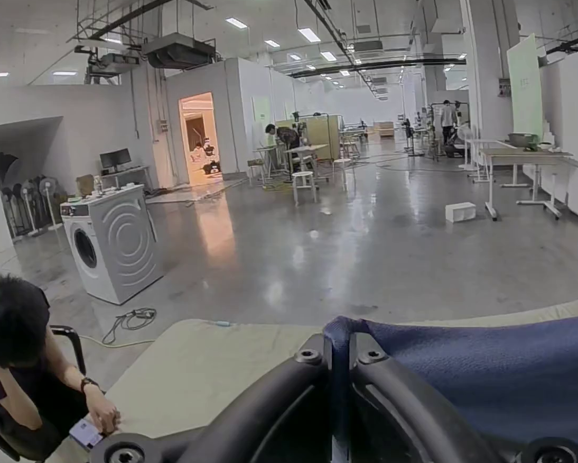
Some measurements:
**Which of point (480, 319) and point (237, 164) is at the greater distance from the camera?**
My answer is point (237, 164).

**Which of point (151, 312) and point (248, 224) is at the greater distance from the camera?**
My answer is point (248, 224).

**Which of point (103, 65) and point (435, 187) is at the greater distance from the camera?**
My answer is point (103, 65).

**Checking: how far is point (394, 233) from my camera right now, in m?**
Its depth is about 2.83 meters.

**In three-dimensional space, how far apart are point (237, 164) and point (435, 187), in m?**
Best guess: 4.52 meters.

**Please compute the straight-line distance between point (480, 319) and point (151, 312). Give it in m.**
Best guess: 2.06 meters.

